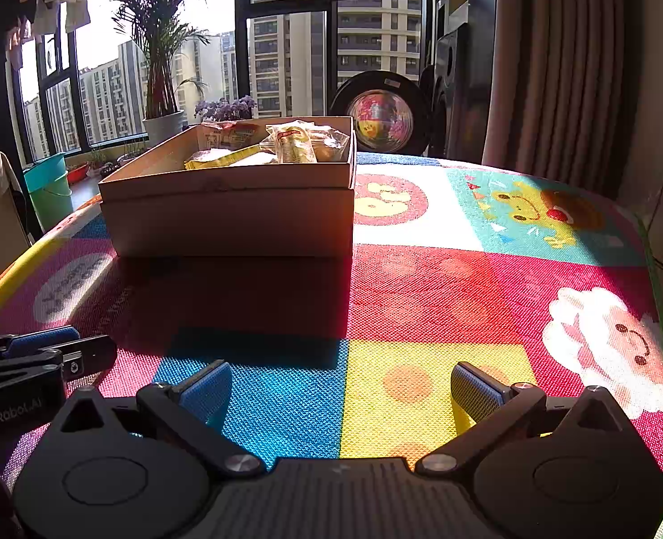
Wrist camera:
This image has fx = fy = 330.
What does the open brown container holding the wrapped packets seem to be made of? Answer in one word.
Cardboard
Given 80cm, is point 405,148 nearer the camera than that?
no
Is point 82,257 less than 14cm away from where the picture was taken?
no
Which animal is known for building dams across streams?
The beaver
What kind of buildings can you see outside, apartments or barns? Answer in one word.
Apartments
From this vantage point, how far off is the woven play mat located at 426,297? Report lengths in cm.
approximately 20.4cm
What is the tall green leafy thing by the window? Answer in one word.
Plant
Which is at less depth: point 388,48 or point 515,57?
point 515,57
